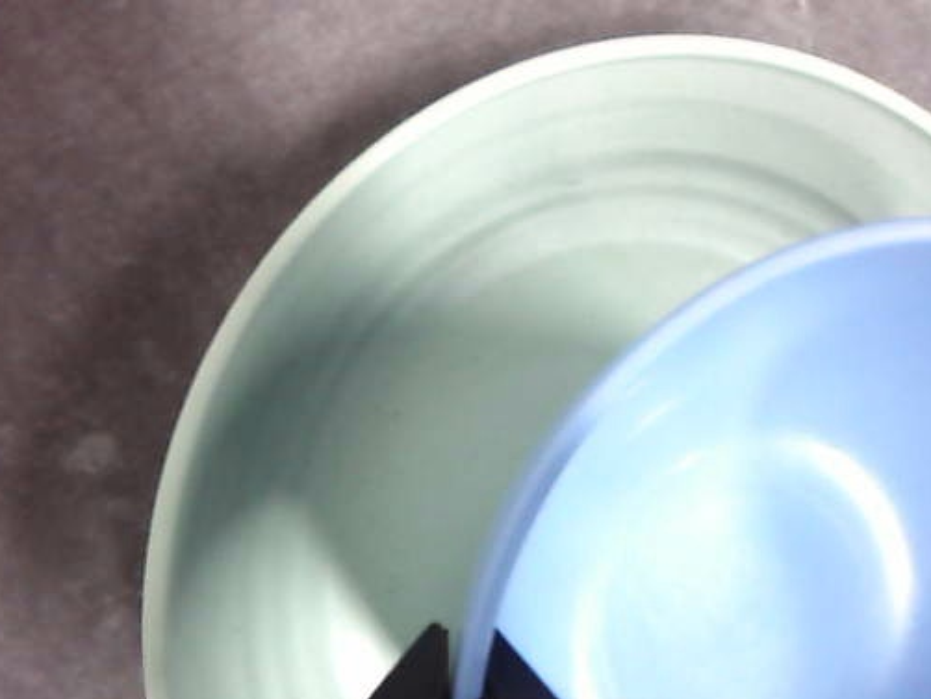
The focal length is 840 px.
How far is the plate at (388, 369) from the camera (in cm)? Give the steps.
Physical size ~ 16.1 cm
Edge pixels: (145, 605), (848, 71)
Size in the image = sqrt((848 - 145)**2 + (605 - 71)**2) = 883 px
Depth = focal length * physical size / size in the image = 840 * 16.1 / 883 = 15.3 cm
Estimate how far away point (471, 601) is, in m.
0.103
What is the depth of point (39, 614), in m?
0.151
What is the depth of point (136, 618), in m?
0.155
